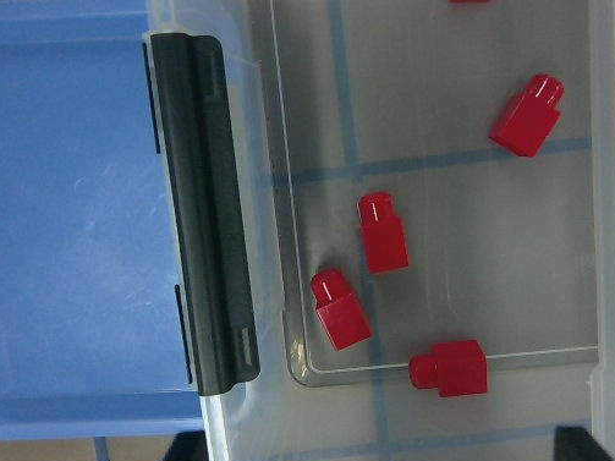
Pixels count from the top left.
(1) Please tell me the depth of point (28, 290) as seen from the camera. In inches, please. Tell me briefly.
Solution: Point (28, 290) is at a depth of 18.3 in.
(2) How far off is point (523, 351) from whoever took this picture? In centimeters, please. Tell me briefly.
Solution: The depth of point (523, 351) is 45.4 cm.
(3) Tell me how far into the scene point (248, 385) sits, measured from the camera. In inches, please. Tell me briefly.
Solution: Relative to the camera, point (248, 385) sits at a depth of 13.5 in.
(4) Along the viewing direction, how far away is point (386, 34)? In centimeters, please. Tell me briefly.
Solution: Seen from the camera, point (386, 34) lies at a depth of 42.4 cm.
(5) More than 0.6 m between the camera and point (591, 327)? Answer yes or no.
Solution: No.
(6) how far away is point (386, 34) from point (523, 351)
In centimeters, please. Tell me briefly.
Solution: Going straight from point (523, 351) to point (386, 34) covers 27.4 cm.
